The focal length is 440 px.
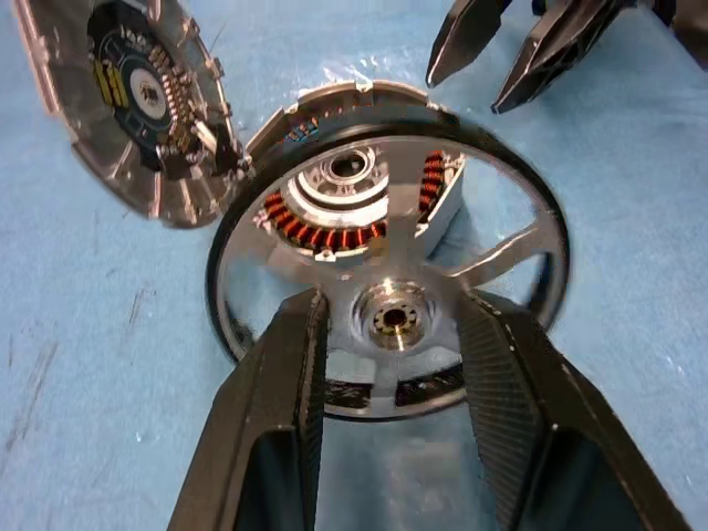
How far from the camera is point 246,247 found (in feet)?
0.358

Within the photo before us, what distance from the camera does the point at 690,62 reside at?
21.8cm

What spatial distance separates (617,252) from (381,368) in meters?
0.112

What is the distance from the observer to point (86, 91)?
0.372 ft

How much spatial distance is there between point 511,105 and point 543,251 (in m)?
0.088

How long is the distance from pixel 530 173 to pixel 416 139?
0.027 meters

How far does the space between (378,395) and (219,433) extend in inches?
3.86

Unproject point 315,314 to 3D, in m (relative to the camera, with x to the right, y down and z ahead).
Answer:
(-0.007, 0.009, 0.086)

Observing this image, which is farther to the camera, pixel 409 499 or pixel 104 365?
pixel 104 365

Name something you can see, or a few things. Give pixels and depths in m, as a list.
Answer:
- spoked rotor (389,289): 0.105 m

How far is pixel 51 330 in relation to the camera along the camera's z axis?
0.202 metres

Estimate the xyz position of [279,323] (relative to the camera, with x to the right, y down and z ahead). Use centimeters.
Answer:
(-1.4, 1.0, 8.3)

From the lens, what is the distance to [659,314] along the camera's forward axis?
0.160 metres

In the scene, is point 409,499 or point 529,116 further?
point 529,116

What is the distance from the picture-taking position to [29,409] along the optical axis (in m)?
0.184

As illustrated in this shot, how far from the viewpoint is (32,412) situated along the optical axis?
0.183 meters

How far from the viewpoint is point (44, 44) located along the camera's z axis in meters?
0.100
